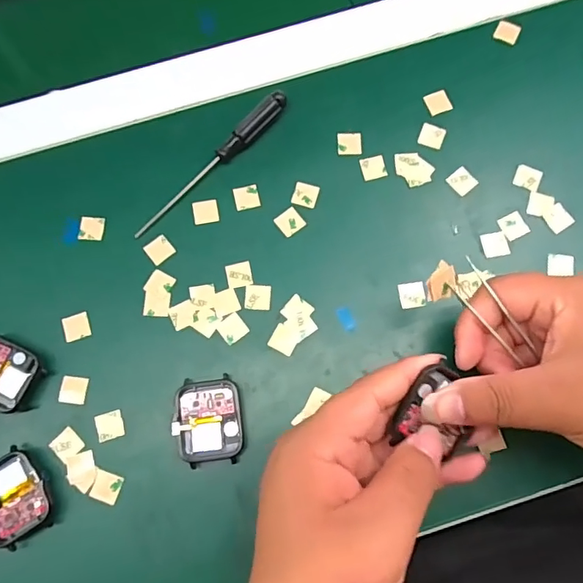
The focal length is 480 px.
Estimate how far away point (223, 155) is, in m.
0.31
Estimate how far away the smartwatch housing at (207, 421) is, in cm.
27.7
